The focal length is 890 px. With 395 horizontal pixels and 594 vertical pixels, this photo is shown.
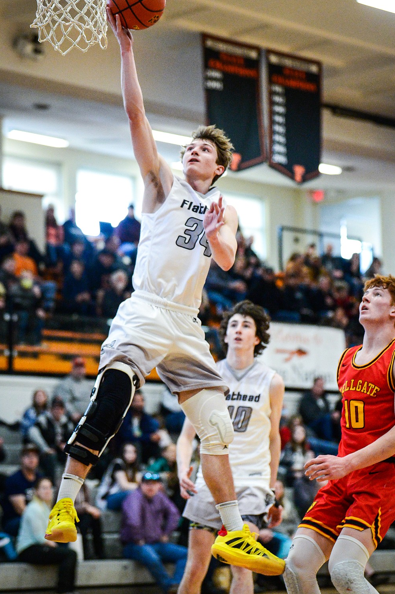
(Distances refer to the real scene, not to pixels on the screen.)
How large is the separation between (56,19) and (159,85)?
812cm

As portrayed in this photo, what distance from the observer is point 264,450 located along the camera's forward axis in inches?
237

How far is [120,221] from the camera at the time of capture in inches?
627

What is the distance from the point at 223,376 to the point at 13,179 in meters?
15.0

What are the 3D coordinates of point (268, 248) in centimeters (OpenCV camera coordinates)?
(195, -131, 2411)

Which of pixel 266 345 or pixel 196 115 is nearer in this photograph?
pixel 266 345

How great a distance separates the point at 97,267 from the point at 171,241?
9.71 metres

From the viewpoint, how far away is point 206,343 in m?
4.78

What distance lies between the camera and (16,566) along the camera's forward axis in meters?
9.15

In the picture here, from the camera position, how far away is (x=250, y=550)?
4.52 metres

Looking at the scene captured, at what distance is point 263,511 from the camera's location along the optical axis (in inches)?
232

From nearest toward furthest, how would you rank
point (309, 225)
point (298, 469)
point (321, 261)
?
1. point (298, 469)
2. point (321, 261)
3. point (309, 225)

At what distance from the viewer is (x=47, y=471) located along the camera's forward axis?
10072mm

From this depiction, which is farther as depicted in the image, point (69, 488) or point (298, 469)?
point (298, 469)

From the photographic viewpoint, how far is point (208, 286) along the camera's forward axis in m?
15.6

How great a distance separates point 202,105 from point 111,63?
1.79m

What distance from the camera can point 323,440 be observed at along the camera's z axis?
1292 cm

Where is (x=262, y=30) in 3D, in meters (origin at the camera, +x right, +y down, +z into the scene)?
(0.97, -4.00, 13.24)

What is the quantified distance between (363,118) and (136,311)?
13.1 meters

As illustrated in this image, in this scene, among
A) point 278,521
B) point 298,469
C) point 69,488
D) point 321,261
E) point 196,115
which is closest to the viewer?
point 69,488

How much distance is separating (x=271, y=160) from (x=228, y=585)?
233 inches

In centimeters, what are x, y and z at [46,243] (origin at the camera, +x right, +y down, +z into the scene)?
(-273, -96, 1596)
